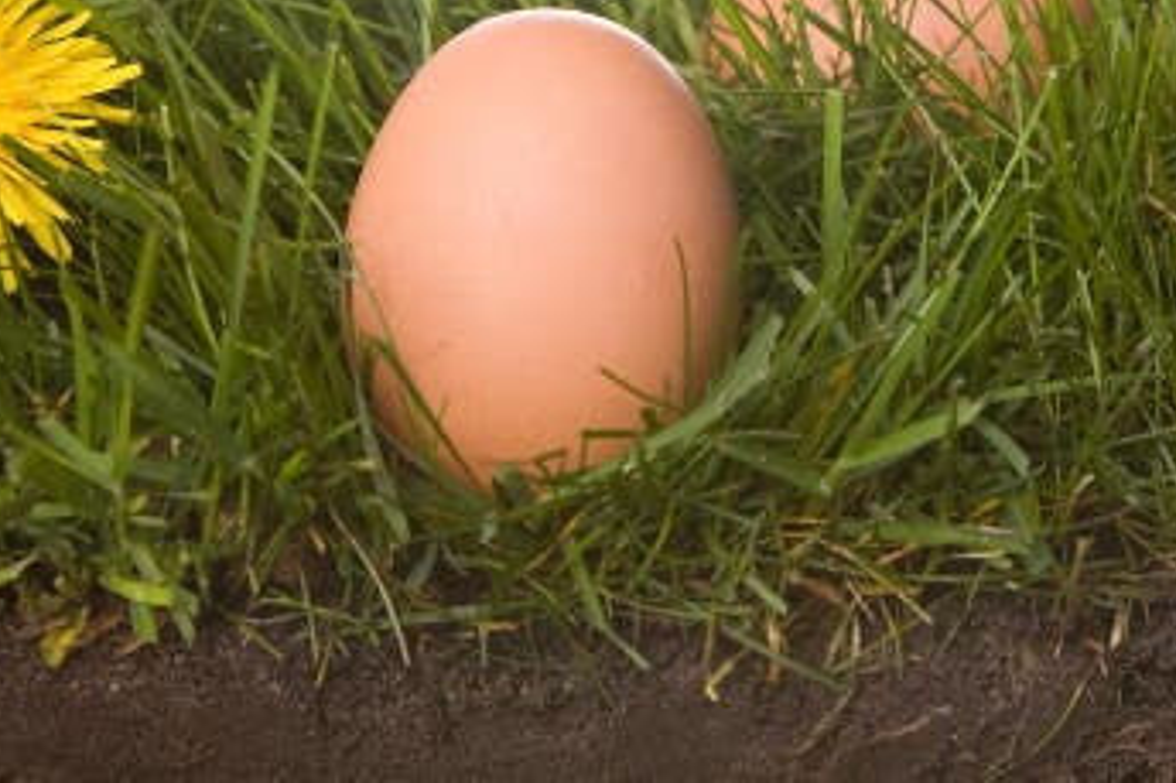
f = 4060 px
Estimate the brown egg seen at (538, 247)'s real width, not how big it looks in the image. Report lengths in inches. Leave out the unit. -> 1.7
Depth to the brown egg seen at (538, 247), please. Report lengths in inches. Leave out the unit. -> 17.8
